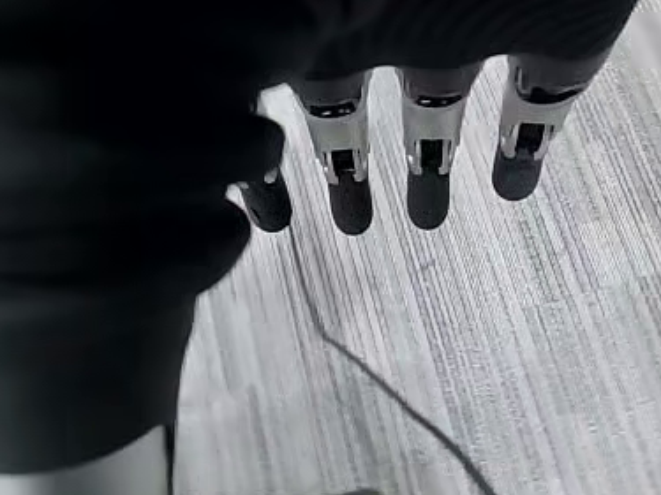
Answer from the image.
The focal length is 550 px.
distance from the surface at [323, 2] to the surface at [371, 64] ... 3.4cm
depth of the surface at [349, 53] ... 9.6cm
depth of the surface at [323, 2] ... 6.7cm
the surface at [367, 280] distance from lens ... 61.6cm
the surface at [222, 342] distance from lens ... 62.6cm
